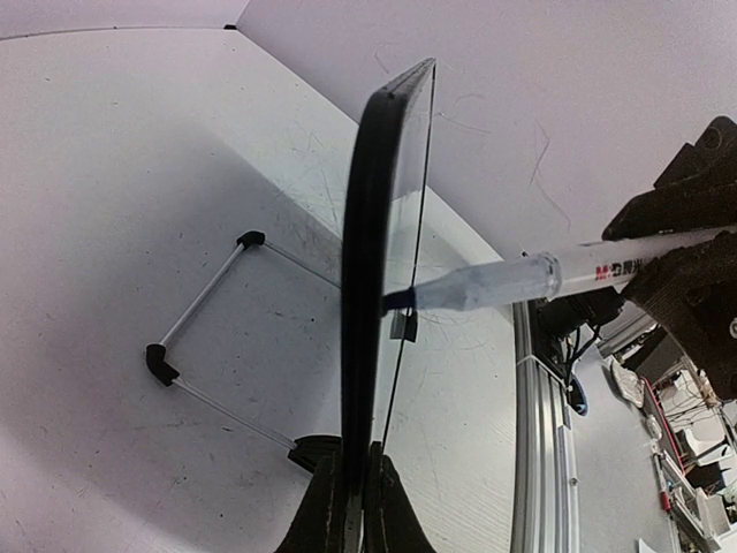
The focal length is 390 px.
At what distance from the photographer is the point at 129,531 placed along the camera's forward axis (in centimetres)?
13.4

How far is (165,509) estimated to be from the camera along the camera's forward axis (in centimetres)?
15.2

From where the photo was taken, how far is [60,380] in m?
0.16

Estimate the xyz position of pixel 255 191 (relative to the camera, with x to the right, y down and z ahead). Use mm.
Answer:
(-99, -74, 363)

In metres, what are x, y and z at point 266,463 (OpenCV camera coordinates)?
(-0.053, 0.113, 0.205)

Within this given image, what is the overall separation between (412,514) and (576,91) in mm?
711

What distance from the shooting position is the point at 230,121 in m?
0.42

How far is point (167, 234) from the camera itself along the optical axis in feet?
0.87

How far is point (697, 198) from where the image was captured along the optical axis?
0.241ft

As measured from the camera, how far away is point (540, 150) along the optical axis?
0.63 meters

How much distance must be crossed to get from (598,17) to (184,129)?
664mm

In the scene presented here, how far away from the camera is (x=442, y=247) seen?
556 mm

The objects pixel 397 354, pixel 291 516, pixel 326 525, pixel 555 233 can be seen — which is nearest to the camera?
pixel 326 525

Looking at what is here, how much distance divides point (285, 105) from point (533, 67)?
0.42 m

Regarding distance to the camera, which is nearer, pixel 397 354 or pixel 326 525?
pixel 326 525

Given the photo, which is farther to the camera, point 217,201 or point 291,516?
point 217,201

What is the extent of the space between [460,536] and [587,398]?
1.448 ft
